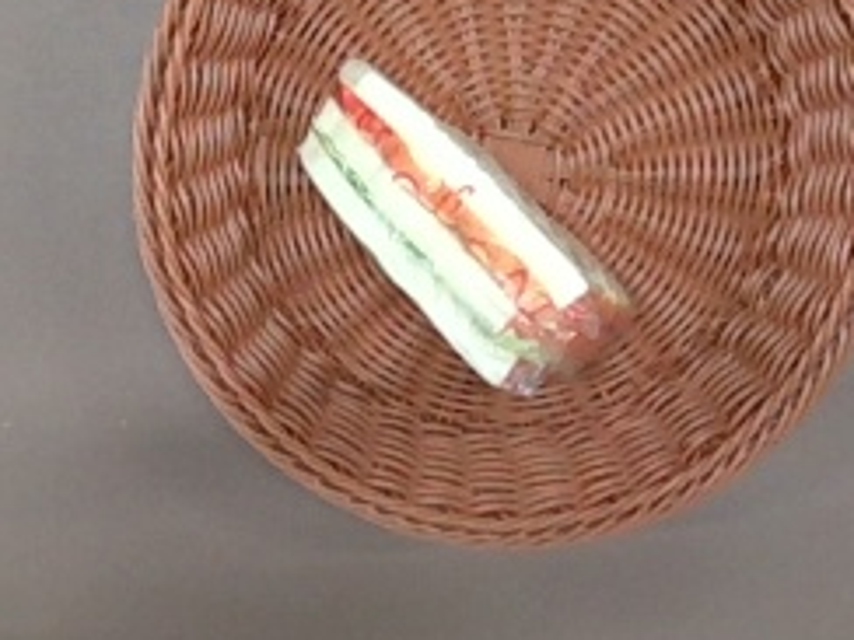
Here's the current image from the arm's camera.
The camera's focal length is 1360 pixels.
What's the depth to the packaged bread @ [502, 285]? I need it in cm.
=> Around 46.5 centimetres
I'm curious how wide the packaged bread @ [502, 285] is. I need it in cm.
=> Around 5.3 centimetres
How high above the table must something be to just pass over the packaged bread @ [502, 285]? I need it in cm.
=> Around 12.9 centimetres
